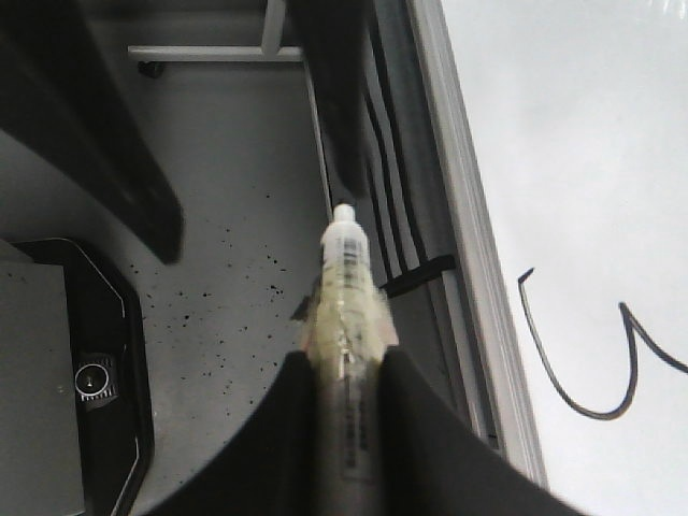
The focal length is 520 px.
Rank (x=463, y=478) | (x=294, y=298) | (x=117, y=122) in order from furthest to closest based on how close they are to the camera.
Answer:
(x=294, y=298)
(x=117, y=122)
(x=463, y=478)

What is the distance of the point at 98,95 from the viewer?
114 mm

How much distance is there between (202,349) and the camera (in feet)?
3.419

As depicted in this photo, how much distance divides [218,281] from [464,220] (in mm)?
852

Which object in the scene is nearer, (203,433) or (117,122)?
(117,122)

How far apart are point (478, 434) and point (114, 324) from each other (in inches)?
29.13

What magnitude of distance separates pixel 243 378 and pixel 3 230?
54.2cm

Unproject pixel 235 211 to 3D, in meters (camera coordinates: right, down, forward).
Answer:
(-0.242, -0.076, 1.130)

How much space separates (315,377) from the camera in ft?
0.331

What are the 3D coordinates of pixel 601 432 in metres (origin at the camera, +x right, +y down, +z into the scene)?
(0.122, 0.090, 0.256)

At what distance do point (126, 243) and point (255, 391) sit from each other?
395 mm

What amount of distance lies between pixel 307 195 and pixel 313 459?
3.585 ft

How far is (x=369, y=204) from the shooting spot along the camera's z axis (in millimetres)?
549

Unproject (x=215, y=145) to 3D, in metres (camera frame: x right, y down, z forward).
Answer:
(-0.292, -0.222, 1.160)

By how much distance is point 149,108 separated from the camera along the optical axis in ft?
3.785

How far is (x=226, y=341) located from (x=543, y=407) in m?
0.862

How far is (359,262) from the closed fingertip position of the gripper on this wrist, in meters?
0.033

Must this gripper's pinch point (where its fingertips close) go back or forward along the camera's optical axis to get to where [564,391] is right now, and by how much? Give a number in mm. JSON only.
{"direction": "forward", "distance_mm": 151}

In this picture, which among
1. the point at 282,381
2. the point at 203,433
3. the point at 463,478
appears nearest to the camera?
the point at 463,478

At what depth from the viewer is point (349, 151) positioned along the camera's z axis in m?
0.124

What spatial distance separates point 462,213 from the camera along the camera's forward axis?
12.14 inches

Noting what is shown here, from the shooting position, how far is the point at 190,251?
42.73 inches

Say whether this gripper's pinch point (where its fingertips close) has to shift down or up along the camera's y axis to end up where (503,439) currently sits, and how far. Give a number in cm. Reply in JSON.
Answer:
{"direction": "down", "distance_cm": 7.1}

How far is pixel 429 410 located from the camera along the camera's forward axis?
86mm

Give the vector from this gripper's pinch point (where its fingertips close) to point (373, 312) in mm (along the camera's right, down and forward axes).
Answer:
(5, -17, 4)

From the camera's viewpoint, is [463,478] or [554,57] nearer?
[463,478]
